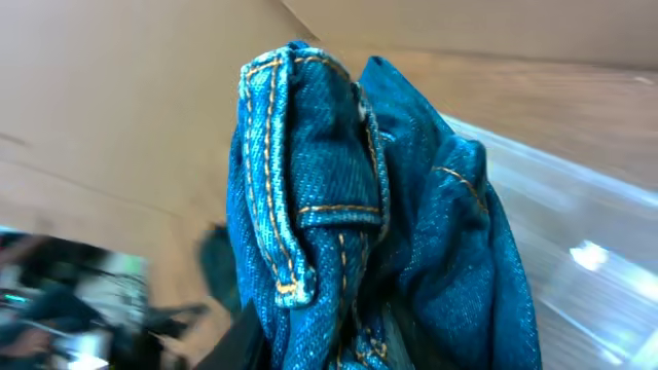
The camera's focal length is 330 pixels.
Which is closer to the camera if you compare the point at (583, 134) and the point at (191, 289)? the point at (583, 134)
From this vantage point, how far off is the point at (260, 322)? around 2.7 inches
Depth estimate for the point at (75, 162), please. around 32.3 inches
